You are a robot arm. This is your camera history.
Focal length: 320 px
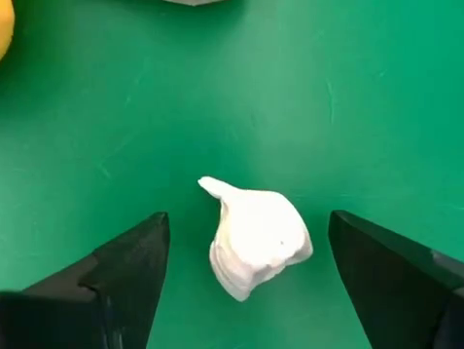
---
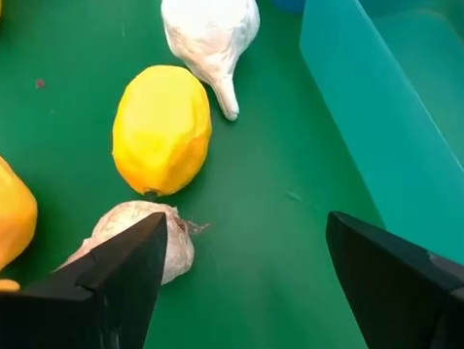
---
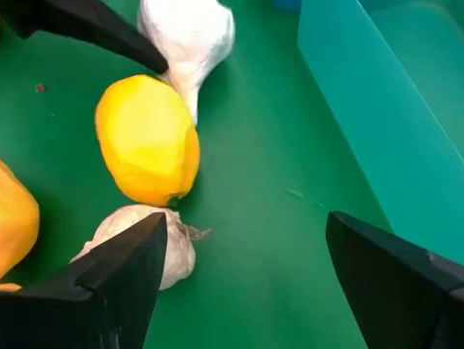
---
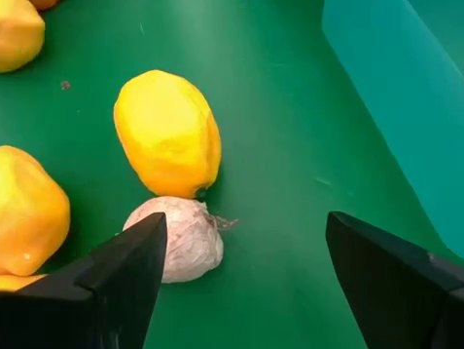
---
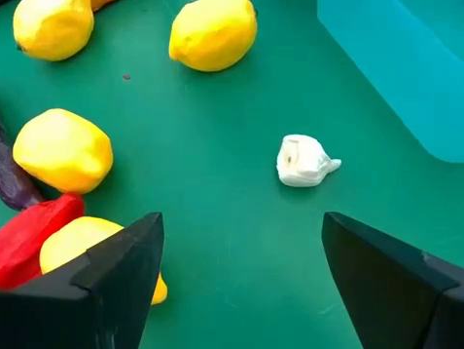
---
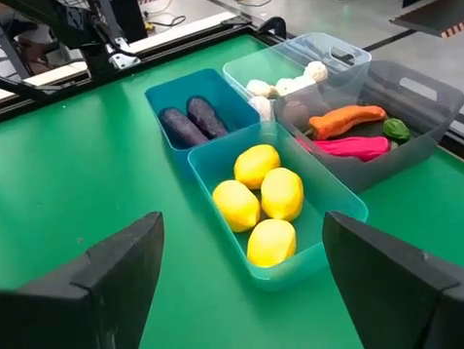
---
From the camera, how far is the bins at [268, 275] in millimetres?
About 301 millimeters.

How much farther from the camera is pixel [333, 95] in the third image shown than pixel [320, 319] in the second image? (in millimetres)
36 millimeters.

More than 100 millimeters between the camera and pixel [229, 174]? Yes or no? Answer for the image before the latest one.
Yes.

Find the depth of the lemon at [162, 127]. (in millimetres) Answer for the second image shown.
About 148 millimeters.

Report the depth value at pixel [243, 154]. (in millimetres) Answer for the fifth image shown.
About 237 millimeters.

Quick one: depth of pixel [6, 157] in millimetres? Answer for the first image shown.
About 120 millimeters.

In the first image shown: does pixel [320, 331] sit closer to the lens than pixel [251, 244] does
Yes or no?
No.

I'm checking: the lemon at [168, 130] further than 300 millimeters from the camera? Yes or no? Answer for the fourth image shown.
No.

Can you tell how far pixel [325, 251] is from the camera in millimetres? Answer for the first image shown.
About 132 millimeters.

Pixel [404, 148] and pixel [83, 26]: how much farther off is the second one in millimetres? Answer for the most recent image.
About 206 millimeters.

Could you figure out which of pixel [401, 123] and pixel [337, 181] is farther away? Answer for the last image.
Pixel [401, 123].

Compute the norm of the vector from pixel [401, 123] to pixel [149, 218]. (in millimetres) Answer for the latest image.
About 453 millimeters.

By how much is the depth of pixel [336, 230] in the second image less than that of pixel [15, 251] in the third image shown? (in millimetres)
39 millimeters.

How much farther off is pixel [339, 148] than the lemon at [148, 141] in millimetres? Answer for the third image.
About 54 millimeters.

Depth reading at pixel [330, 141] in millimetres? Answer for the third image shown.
About 202 millimeters.

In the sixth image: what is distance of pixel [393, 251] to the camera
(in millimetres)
About 77 millimeters.

